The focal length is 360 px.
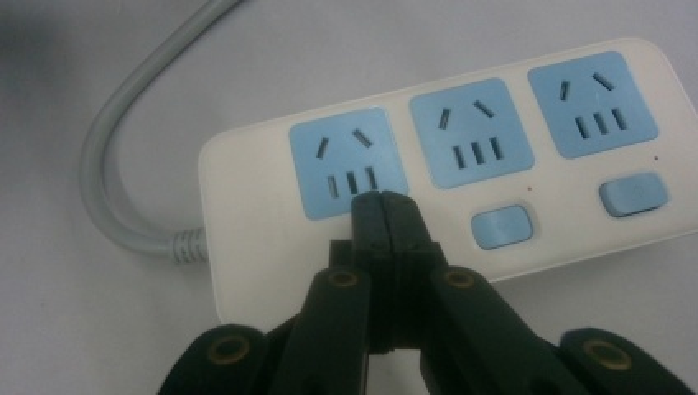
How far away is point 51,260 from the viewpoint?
14.5 cm

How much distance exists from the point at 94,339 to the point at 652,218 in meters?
0.199

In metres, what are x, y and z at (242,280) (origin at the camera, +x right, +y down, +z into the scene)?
(-0.033, 0.026, 0.111)

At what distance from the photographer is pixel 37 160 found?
0.156m

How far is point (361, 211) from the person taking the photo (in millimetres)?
87

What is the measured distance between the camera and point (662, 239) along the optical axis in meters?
0.108

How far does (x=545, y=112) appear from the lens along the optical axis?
0.392ft

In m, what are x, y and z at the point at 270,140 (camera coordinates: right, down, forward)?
(-0.026, -0.019, 0.122)

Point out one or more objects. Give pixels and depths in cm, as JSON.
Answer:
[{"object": "strip", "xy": [474, 140], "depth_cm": 11.8}]

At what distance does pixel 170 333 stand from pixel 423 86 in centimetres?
13.1

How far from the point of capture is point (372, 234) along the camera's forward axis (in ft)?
0.263

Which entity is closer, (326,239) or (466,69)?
(326,239)

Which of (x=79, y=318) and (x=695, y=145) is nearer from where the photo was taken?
(x=695, y=145)

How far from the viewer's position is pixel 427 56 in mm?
162

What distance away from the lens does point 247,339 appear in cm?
5.8

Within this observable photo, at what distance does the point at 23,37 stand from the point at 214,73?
9.8 cm

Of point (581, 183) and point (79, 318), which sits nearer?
point (581, 183)
